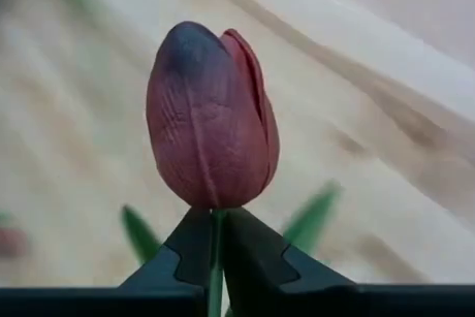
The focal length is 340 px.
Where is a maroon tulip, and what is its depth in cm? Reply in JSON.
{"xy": [209, 108], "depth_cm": 8.9}
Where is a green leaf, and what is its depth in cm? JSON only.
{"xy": [145, 243], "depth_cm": 32.8}
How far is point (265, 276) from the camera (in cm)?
6.3
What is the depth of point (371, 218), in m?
0.25
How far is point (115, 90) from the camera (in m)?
0.37
